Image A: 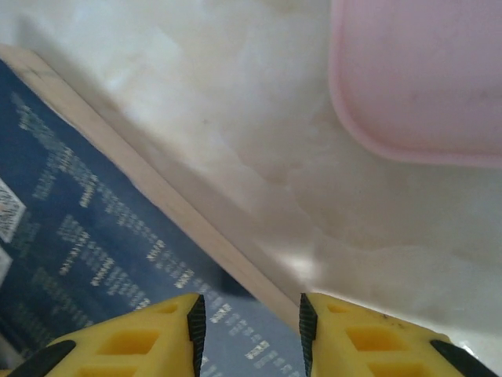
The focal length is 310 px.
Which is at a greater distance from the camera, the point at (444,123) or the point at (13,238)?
point at (13,238)

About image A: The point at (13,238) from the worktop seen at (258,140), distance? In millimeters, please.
115

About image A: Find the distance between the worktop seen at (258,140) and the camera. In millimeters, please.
96

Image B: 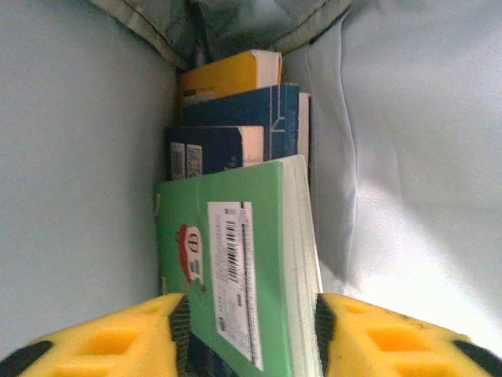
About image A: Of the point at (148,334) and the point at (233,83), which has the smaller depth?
point at (148,334)

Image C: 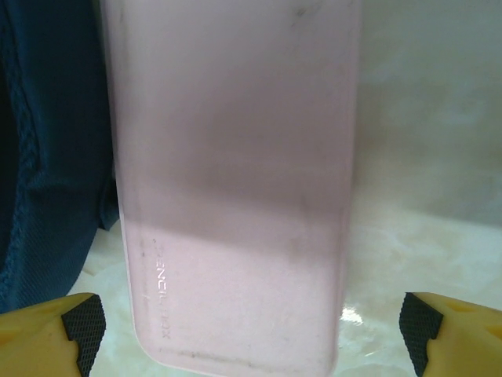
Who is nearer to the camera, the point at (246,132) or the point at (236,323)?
point at (246,132)

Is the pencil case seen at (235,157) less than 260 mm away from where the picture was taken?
yes

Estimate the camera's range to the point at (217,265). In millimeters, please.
142

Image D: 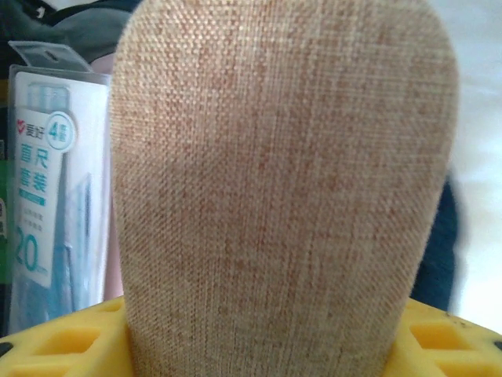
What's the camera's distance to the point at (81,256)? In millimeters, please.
198

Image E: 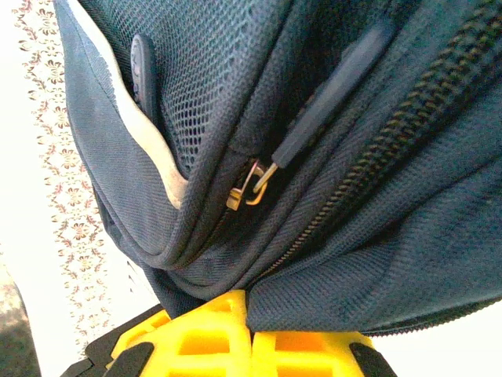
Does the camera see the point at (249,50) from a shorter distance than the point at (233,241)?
yes

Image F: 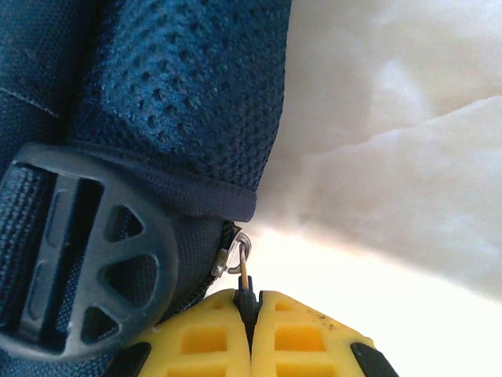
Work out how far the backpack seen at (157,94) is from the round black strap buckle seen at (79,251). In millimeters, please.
38

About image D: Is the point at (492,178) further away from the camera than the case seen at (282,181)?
yes

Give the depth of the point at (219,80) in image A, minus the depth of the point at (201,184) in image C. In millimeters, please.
-38

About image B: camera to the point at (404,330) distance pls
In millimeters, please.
68

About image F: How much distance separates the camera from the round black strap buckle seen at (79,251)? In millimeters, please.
64

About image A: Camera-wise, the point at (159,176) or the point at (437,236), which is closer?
point at (437,236)

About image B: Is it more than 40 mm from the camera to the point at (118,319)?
yes

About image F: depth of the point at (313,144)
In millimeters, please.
126

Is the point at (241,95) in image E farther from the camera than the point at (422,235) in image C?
no

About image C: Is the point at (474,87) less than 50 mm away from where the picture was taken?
no

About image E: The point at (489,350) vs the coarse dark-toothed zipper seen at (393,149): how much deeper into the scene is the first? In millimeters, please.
67

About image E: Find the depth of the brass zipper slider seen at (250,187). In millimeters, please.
72

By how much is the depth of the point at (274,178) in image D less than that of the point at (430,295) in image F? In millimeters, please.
58

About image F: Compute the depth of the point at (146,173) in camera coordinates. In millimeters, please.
67

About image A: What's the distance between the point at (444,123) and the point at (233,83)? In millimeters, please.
59

